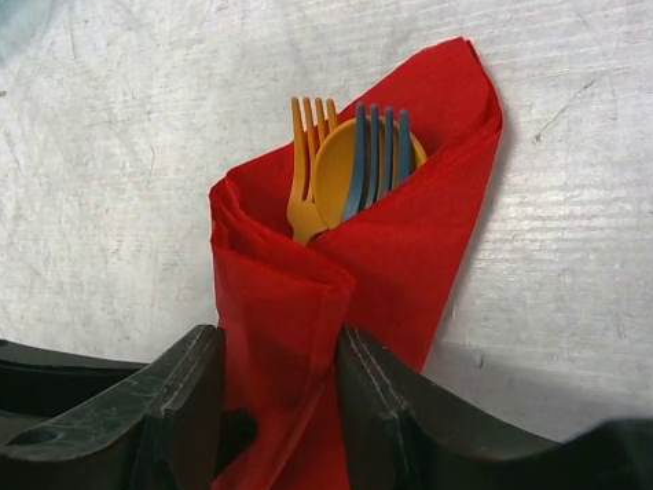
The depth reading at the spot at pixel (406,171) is 169mm.
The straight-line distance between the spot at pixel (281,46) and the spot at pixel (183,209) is 81mm.
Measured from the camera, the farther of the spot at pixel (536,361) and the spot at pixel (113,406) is the spot at pixel (536,361).
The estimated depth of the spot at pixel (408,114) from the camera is 179mm.
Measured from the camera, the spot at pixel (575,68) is 161mm away.
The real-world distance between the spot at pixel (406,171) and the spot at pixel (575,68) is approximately 55mm.
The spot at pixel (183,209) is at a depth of 239mm.
